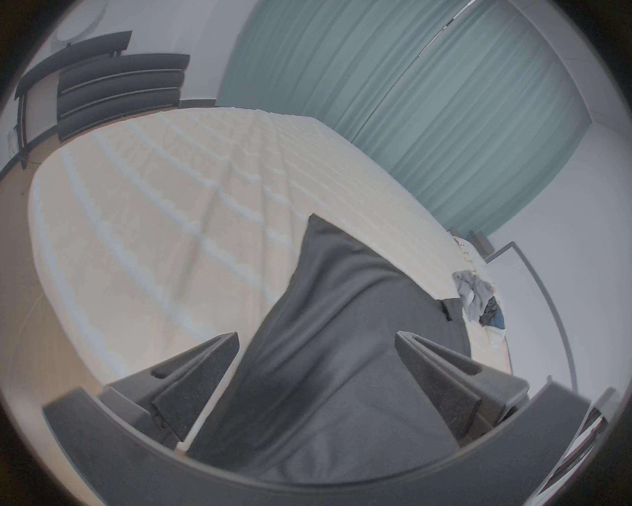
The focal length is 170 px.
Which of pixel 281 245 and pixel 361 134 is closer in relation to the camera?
pixel 281 245

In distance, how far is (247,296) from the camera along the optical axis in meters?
0.171

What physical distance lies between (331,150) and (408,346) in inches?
31.03

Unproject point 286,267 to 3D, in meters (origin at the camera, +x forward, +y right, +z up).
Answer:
(0.219, -0.037, -0.018)

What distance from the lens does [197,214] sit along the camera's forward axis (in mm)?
187

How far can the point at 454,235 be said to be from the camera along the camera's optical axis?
142.1 centimetres

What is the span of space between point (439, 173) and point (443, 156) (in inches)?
6.01

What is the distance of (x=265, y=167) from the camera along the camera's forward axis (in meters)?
0.326

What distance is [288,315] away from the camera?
0.177 metres

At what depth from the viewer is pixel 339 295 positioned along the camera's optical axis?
23.2cm

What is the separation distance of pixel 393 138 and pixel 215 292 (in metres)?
1.621

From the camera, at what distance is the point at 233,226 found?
20.9 cm

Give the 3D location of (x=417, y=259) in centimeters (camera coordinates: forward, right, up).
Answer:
(48.2, 31.8, -1.8)

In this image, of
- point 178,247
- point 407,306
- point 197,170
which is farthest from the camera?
point 407,306

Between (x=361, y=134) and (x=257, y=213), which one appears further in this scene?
(x=361, y=134)

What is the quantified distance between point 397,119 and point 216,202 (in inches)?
61.34

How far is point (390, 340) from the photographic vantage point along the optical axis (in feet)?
0.761

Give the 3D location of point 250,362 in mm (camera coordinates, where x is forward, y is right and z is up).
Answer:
(133, -59, -99)

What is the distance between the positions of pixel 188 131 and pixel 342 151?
2.370ft

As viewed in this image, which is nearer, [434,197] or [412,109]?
[412,109]

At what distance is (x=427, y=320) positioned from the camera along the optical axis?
31.9 cm

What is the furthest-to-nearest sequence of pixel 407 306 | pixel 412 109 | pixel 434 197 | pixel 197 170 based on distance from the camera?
pixel 434 197 → pixel 412 109 → pixel 407 306 → pixel 197 170

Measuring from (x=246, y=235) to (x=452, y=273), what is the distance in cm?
82.1
